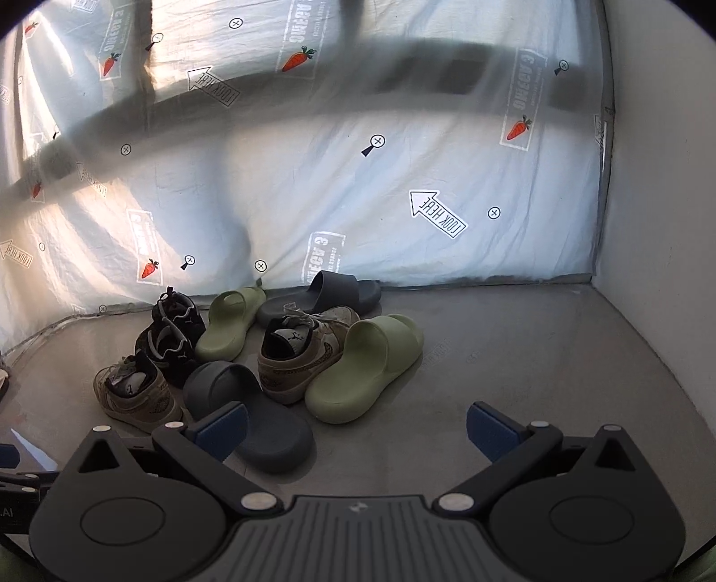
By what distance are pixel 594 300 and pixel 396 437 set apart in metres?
0.63

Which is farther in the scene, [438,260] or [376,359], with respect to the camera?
[438,260]

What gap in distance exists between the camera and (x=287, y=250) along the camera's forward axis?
0.72m

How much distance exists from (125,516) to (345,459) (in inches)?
15.93

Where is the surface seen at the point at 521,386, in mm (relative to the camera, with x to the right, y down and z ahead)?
(270, 99, 501)

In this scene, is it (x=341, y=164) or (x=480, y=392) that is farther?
(x=341, y=164)

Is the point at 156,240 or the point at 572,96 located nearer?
the point at 572,96

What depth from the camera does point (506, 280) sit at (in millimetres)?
770

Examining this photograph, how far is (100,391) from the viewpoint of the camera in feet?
1.55

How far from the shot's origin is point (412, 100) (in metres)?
0.53

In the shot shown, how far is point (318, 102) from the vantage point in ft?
1.74

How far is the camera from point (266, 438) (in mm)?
420

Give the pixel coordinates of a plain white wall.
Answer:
(658, 224)

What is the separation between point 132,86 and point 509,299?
100.7 centimetres

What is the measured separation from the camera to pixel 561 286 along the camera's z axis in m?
0.76

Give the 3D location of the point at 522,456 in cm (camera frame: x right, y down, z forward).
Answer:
(4.0, 3.2, 7.1)

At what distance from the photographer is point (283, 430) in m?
0.43

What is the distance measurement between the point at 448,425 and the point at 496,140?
21.33 inches
